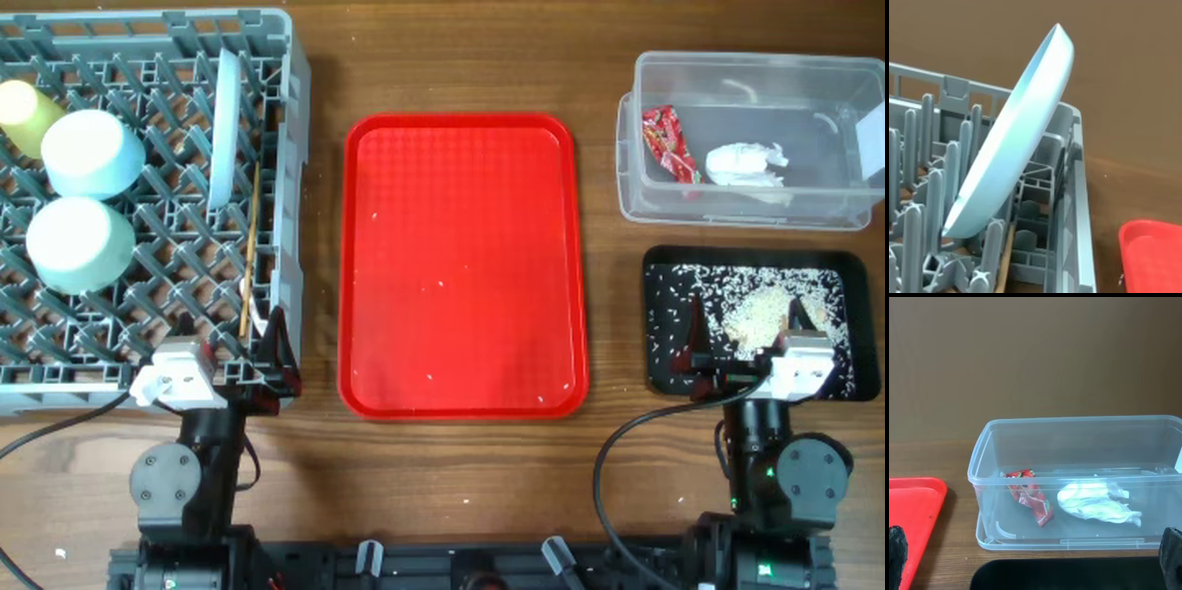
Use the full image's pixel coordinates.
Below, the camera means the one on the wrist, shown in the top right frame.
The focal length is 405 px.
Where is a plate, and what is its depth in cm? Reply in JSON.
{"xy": [1010, 133], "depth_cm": 23.4}
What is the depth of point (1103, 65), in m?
0.562
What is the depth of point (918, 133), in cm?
43.7
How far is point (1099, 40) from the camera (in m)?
0.545
